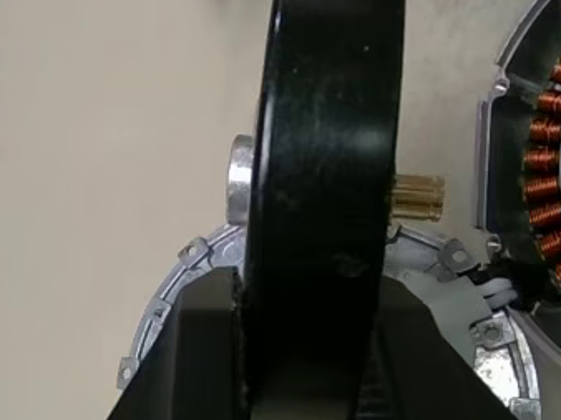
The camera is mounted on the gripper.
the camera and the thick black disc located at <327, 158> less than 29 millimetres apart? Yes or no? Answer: no
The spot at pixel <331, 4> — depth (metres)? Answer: It's 0.075 metres away.
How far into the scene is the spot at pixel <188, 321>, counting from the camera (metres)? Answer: About 0.072 metres from the camera.
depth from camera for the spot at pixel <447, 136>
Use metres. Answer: It's about 0.195 metres away.
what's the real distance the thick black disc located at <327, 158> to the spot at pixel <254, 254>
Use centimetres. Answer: Around 1.3 centimetres, point to point.
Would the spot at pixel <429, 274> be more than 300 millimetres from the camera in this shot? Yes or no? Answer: no
